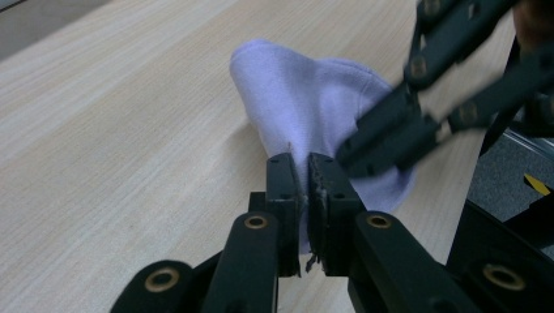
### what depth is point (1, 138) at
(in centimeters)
Estimated at 12.5 centimeters.

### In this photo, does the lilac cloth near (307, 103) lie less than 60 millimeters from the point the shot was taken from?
no

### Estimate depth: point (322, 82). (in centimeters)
Point (322, 82) sits about 12.6 centimeters away.

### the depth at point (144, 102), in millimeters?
It's 148 millimeters away.

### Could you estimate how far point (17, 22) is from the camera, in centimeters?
15.5 centimeters or so.

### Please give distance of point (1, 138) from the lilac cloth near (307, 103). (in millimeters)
Close to 136 millimeters.

